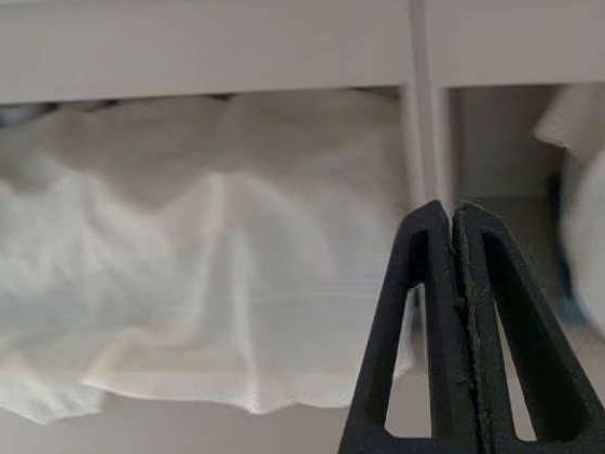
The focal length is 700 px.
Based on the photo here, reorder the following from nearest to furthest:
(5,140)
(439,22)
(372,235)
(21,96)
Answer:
(439,22)
(21,96)
(372,235)
(5,140)

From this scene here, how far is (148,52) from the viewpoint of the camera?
595 mm

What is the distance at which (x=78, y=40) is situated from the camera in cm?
59.9

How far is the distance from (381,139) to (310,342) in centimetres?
25.8

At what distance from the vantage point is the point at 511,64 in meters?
0.54

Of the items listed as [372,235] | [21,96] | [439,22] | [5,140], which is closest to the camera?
[439,22]

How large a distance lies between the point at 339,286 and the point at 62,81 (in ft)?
1.23

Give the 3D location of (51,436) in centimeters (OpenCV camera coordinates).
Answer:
(-35.8, 30.3, 104.7)

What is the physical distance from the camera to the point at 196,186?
0.83 meters

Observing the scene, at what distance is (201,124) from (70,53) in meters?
0.33

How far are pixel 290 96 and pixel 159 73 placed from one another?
32.2 centimetres

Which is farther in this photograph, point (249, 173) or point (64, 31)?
point (249, 173)

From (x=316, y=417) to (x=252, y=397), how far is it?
0.10 m

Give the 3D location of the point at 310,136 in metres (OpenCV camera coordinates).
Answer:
(0.012, -0.109, 0.858)

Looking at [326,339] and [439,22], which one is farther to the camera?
[326,339]

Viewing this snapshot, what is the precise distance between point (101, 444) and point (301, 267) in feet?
1.45

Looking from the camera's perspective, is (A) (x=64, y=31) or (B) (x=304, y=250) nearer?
(A) (x=64, y=31)

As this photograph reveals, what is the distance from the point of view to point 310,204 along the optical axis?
2.676 feet

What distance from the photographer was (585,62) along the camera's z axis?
1.718ft

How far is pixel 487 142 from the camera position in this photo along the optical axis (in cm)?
97.8

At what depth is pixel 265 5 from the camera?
0.55 metres

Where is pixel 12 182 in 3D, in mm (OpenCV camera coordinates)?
(-362, -54, 944)

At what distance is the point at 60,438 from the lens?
1.05m
